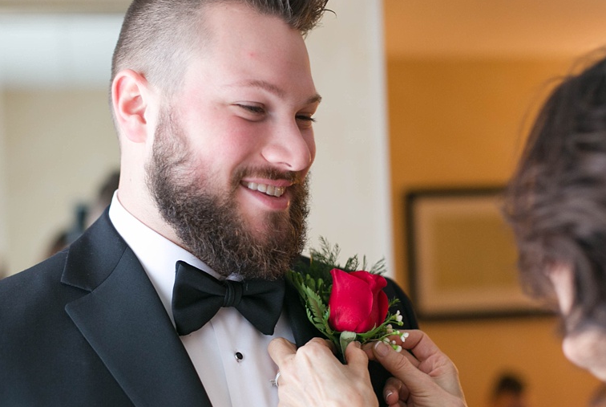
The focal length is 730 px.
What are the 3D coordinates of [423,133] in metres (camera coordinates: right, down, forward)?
(0.89, -0.51, 5.38)

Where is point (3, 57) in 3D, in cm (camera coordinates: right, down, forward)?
(-105, -51, 257)

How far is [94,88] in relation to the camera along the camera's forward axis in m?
2.68

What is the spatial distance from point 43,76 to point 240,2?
5.23ft

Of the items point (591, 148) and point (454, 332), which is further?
point (454, 332)

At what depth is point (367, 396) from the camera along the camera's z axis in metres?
1.08

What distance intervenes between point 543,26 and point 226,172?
13.4 feet

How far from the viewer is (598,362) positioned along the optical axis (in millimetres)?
929

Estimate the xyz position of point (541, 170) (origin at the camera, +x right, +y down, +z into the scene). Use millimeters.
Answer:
(306, -42, 935)

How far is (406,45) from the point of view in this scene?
507 cm

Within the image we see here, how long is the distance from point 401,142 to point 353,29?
279cm

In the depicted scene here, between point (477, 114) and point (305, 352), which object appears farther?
point (477, 114)

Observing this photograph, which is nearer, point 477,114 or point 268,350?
point 268,350

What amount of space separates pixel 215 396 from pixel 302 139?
0.44m

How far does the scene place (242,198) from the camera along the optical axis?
48.6 inches

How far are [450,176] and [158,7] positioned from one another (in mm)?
4305

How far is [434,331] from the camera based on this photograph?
5.31 metres

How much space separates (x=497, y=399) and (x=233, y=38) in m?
3.81

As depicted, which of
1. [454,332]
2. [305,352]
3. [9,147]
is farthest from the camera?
[454,332]

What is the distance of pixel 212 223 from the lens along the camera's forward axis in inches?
48.3

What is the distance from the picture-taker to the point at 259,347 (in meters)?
1.23

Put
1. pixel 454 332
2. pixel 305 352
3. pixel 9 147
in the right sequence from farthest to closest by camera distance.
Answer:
1. pixel 454 332
2. pixel 9 147
3. pixel 305 352

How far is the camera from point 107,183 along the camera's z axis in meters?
2.62
